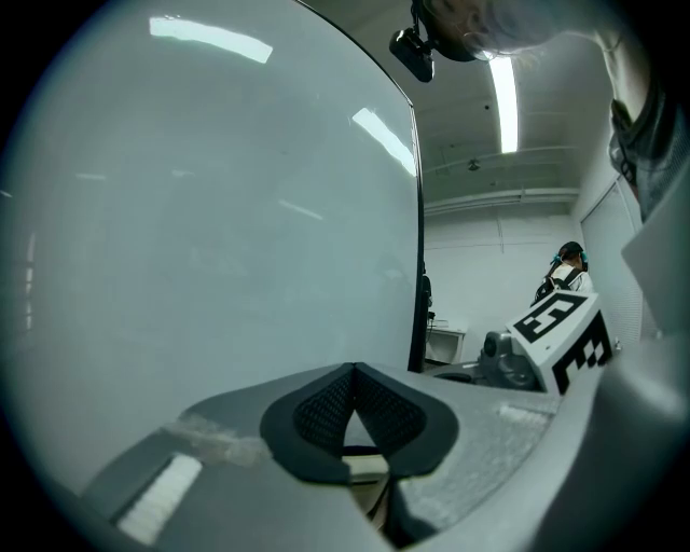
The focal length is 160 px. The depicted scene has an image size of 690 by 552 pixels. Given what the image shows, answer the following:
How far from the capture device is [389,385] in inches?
2.73

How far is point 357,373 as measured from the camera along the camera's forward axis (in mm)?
94

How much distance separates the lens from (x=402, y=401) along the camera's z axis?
0.058 meters

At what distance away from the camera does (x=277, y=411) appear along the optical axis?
0.049m

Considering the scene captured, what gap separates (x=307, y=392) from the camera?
0.207ft

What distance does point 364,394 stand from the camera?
0.273ft

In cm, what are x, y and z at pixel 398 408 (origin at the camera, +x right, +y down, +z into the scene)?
(2.3, 5.9, 6.0)

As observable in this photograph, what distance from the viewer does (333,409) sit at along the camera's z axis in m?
0.072

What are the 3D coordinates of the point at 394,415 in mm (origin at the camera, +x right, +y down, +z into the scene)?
(22, 65, 62)

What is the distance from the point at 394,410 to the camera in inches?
2.44

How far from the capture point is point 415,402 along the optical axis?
0.054 meters
